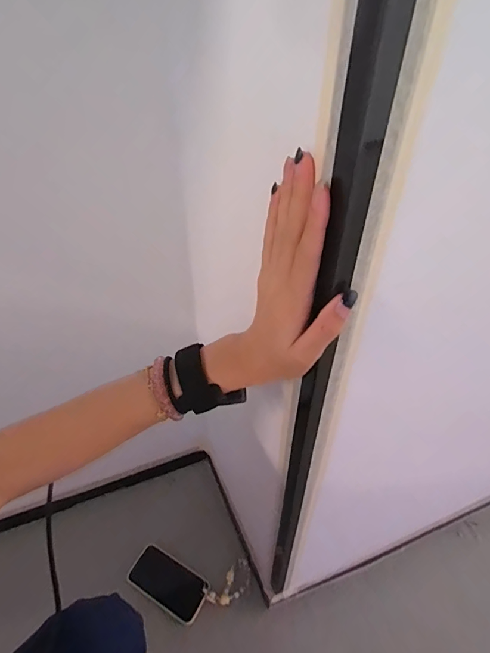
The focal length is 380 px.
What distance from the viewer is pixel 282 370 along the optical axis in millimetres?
295

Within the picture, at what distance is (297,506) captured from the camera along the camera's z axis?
0.453m

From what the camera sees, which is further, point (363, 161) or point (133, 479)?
point (133, 479)

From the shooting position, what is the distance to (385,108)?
187 millimetres

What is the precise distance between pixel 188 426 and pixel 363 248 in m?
0.700

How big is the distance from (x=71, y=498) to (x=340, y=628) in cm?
56.4

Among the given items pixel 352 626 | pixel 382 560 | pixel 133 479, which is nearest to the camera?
pixel 352 626

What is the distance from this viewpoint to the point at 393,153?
204mm

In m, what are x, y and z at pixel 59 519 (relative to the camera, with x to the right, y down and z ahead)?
(-0.388, 0.405, 0.806)

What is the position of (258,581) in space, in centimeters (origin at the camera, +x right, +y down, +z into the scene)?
(2.5, 46.7, 70.3)

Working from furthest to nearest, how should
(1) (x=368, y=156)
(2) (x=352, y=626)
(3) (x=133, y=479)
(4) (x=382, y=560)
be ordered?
1. (3) (x=133, y=479)
2. (4) (x=382, y=560)
3. (2) (x=352, y=626)
4. (1) (x=368, y=156)

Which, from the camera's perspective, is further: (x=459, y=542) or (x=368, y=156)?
(x=459, y=542)

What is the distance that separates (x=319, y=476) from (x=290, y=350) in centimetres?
21.8

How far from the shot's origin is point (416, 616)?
2.168ft

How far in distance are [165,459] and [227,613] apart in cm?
30.7

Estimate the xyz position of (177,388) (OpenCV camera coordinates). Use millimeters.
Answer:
(-55, 51, 315)

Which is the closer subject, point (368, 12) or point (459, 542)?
point (368, 12)

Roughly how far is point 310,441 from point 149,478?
0.607 metres

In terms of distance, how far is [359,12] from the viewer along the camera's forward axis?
170mm

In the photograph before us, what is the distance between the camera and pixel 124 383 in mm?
331

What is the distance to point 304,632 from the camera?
65.7cm

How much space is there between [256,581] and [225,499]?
160 millimetres

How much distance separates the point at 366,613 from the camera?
26.29 inches
